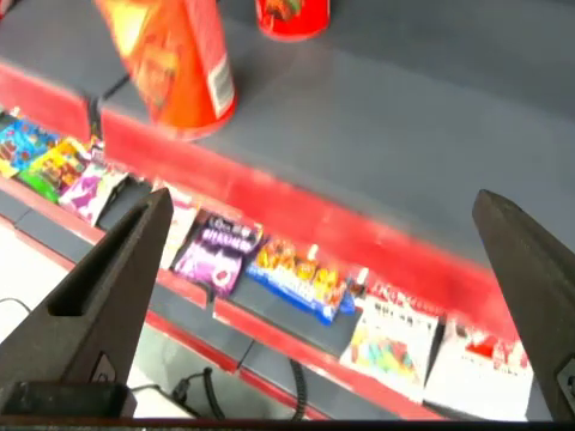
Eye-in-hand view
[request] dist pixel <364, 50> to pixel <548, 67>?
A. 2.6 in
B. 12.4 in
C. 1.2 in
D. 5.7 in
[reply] D
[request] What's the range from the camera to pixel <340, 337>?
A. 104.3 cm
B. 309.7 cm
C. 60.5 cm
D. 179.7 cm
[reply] C
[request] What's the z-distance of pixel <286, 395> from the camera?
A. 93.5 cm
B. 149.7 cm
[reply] A
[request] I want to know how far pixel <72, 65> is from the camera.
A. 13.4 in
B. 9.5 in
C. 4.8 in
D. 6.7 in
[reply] A
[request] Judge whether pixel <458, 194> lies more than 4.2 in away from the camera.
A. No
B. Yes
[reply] B
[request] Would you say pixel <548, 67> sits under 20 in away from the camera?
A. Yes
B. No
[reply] A
